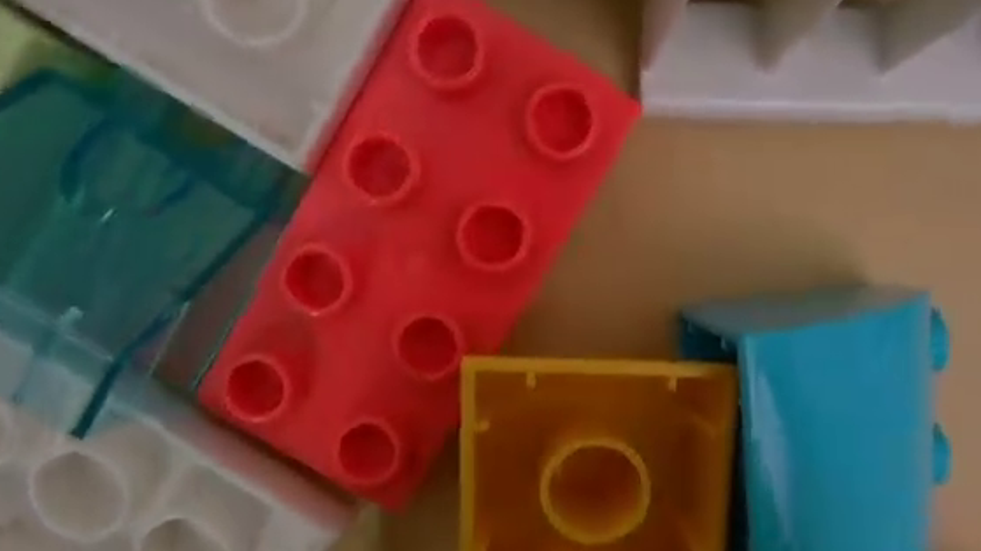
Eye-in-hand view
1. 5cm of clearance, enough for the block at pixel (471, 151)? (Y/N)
Y
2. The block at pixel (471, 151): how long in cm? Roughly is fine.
6cm
